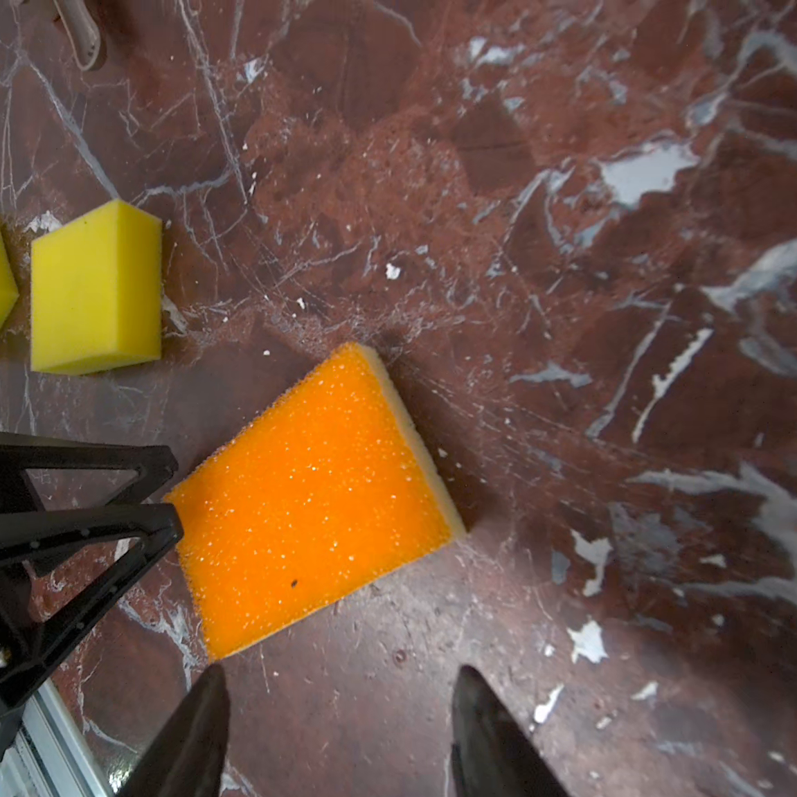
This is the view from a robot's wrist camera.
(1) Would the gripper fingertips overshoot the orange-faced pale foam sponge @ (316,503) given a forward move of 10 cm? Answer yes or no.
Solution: yes
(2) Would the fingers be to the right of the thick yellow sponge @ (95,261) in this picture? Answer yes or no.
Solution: yes
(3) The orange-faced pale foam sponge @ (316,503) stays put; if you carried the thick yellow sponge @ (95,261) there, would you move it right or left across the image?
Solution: right
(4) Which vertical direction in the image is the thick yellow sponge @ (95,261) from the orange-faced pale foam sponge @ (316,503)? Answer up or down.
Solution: up
